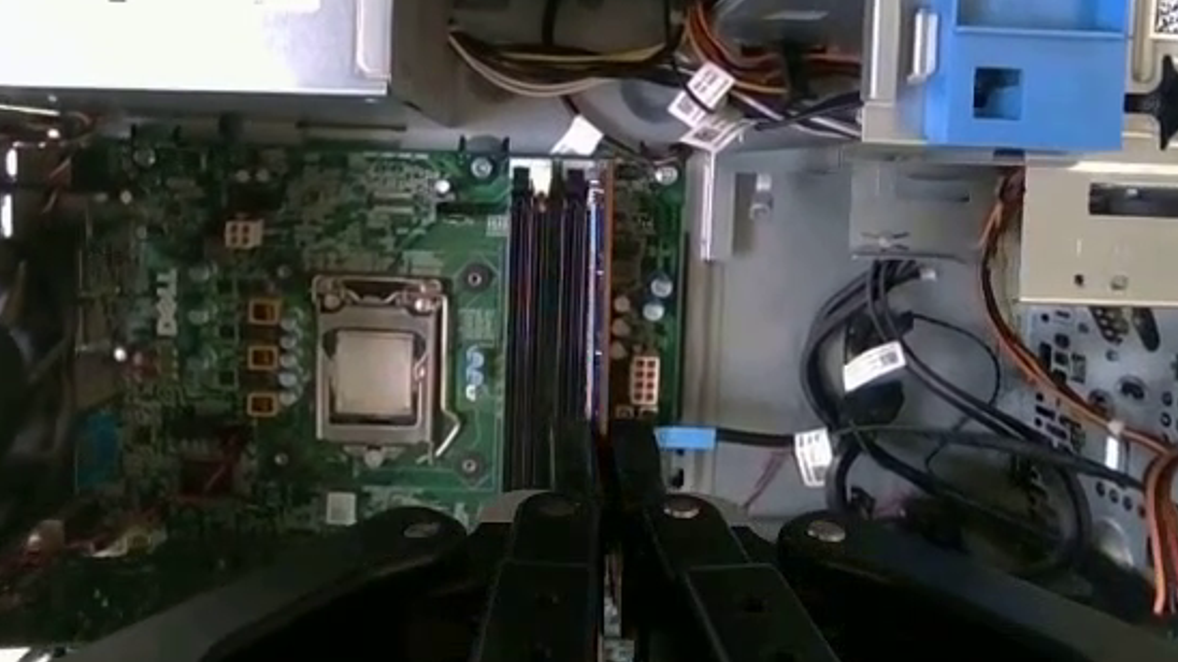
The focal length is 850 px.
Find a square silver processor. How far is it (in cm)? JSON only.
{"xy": [379, 327], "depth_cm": 33.2}
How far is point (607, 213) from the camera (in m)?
0.321
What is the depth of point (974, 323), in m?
0.352
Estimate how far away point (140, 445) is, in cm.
33.9
